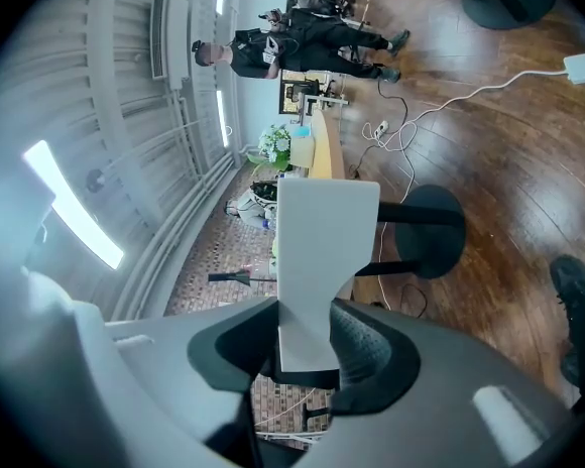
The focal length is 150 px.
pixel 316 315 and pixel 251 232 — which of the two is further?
pixel 251 232

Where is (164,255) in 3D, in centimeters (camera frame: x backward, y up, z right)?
(-174.5, -30.8, -172.5)

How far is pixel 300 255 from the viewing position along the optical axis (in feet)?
0.30

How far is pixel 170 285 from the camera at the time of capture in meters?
1.75

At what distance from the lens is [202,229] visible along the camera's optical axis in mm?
2414

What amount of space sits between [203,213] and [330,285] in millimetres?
3049

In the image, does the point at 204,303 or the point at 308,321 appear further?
the point at 204,303

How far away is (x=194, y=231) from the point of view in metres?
2.36

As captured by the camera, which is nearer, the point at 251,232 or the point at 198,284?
the point at 198,284

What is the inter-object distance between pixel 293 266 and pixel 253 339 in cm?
4.7

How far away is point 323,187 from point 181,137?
10.218 feet

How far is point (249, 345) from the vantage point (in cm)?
7.1

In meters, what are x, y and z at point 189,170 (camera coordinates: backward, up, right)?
(-2.506, 1.179, -2.004)

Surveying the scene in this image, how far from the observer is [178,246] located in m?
2.12

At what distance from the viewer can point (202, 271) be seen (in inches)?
76.95

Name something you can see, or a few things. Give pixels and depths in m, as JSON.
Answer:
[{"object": "white drawer panel", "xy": [323, 240], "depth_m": 0.090}]

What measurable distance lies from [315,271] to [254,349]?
59 mm

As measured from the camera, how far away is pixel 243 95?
9.476ft
